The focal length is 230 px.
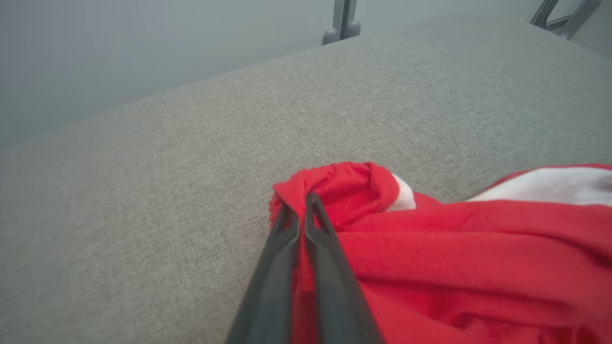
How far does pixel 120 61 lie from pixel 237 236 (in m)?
0.473

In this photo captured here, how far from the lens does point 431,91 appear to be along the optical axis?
0.686ft

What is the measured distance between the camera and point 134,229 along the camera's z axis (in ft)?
0.454

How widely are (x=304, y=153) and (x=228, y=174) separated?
0.055 meters

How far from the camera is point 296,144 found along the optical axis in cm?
17.5

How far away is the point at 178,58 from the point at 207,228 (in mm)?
456

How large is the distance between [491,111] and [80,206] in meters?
0.318

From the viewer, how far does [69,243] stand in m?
0.135

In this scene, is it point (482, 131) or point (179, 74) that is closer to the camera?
point (482, 131)

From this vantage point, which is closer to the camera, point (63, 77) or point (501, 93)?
point (501, 93)

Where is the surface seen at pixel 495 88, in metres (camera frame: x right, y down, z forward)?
(0.178, -0.088, 0.213)

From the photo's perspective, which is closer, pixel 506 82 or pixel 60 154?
pixel 60 154

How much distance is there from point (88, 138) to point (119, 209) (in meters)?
0.097

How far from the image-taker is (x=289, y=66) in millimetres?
247

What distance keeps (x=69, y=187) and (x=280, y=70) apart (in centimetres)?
20.3

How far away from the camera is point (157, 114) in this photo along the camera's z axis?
0.206m

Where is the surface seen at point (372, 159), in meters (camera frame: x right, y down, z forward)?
(0.047, -0.016, 0.164)

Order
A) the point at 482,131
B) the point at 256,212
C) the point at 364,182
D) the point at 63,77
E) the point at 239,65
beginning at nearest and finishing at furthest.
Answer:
1. the point at 364,182
2. the point at 256,212
3. the point at 482,131
4. the point at 63,77
5. the point at 239,65

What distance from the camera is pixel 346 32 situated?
1.938 ft

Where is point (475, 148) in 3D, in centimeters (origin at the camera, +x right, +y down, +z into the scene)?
(12.4, -2.5, 16.8)

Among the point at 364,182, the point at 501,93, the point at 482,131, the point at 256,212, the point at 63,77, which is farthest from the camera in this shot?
the point at 63,77

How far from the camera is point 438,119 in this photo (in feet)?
0.611

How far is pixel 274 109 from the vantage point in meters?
0.200
